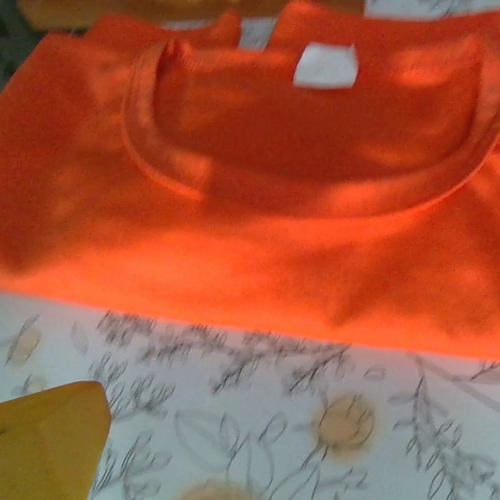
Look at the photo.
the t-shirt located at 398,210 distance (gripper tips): 7 centimetres.
